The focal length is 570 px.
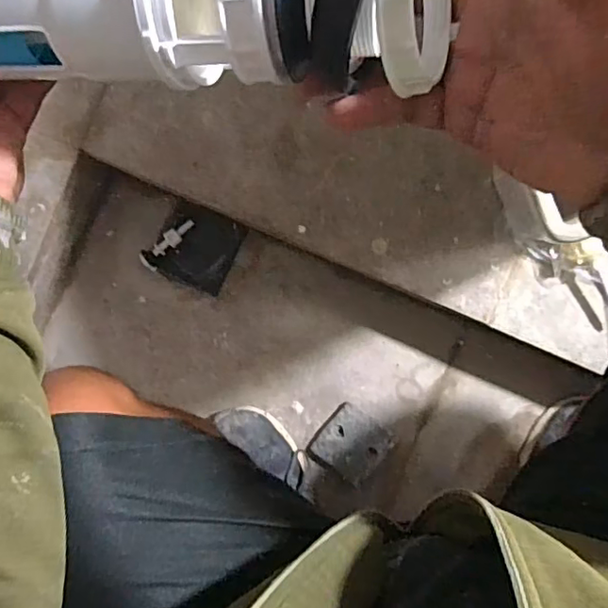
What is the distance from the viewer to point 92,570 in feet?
1.085

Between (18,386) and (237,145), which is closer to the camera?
(18,386)

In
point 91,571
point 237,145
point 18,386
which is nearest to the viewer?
point 18,386

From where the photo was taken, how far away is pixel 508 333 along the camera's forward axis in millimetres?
613

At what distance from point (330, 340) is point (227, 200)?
8.68 inches

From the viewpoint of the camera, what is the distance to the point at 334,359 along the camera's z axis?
28.50 inches

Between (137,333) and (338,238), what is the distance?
306mm

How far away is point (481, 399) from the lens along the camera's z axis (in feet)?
2.285

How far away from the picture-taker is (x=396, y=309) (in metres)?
0.719

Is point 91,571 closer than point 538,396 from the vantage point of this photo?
Yes

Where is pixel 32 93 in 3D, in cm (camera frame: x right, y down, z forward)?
(-16.1, -12.4, 32.2)

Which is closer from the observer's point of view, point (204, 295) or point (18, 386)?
point (18, 386)

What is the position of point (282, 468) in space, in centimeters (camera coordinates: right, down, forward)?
(-2.9, 19.5, 68.4)

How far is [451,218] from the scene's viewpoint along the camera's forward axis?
61.5cm

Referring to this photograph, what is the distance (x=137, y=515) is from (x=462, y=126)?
0.950 feet

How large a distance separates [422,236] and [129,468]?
396mm

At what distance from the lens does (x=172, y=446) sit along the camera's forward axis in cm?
37.7

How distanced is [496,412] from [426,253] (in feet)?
0.718

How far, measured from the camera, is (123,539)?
13.54 inches

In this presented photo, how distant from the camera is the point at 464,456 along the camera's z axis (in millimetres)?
708

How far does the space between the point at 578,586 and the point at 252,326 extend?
21.18 inches

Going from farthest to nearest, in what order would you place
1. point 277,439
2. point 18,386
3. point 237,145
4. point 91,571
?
point 277,439, point 237,145, point 91,571, point 18,386

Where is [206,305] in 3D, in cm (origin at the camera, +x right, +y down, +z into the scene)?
(-12.9, 0.2, 73.5)
